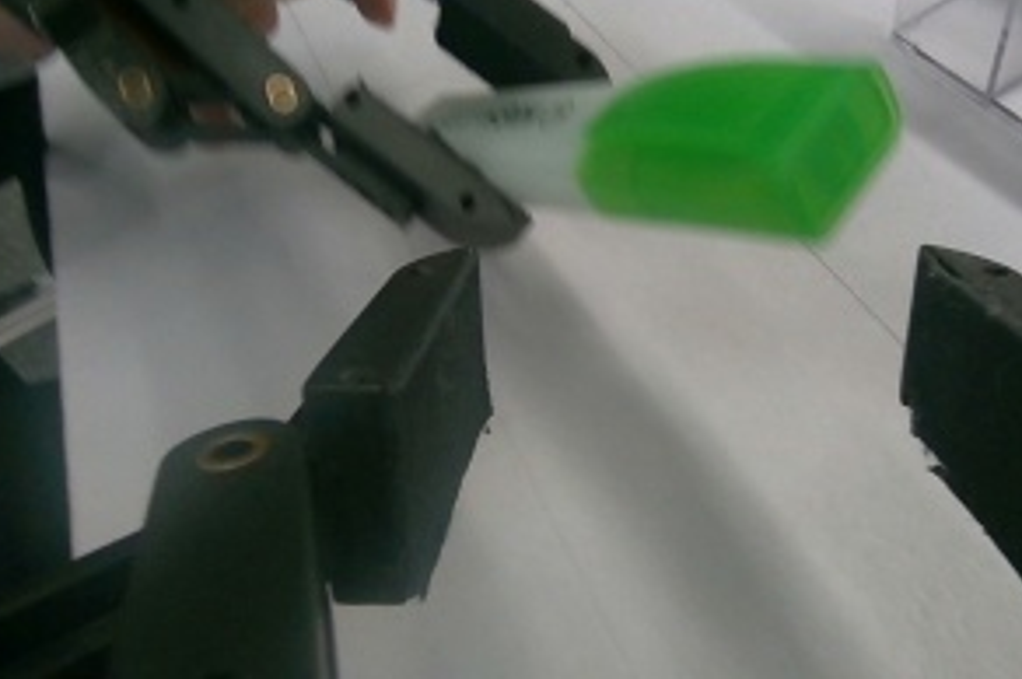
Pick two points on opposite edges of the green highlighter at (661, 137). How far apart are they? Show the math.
Real span ≈ 2.2 cm
Opposite edges: (661, 75), (661, 218)
Apparent span = 218 - 75 = 143 px
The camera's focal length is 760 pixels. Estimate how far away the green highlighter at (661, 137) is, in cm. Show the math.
Distance = focal length · real span / apparent span = 760 · 2.2 / 143 = 11.7 cm
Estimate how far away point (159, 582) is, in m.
0.051
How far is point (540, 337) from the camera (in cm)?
20.4
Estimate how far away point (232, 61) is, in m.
0.126
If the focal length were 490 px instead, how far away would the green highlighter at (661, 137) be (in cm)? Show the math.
Distance = focal length · real span / apparent span = 490 · 2.2 / 143 = 7.5 cm
